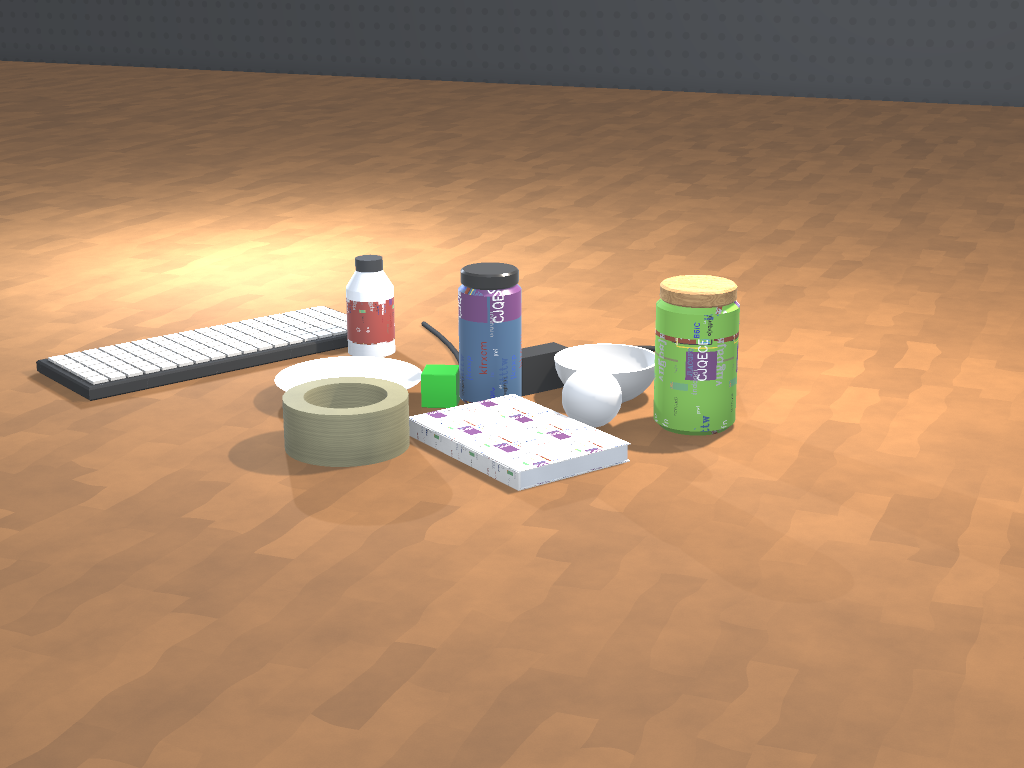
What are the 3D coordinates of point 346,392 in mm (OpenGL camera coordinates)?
(-154, -8, -1438)

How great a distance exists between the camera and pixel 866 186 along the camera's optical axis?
267.3 cm

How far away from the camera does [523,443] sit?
1.366m

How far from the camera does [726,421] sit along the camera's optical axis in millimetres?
1437

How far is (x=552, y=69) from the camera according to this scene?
4121mm

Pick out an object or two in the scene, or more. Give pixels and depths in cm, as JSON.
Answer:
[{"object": "jar", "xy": [696, 354], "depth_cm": 140.6}]

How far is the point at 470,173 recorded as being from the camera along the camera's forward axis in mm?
2814

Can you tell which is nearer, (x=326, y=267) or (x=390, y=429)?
(x=390, y=429)

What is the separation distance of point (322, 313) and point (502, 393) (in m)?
0.379

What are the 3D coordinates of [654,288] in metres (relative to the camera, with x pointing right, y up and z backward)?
(0.182, 0.122, -1.979)

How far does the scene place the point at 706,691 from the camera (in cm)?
97.2

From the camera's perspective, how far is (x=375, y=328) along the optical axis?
167.4 cm

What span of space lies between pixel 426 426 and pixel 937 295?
2.693 ft

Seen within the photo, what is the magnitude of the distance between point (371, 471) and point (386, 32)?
3.125 m

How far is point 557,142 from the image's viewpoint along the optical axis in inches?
124.78

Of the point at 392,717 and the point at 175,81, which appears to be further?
the point at 175,81

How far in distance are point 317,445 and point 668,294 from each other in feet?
1.132
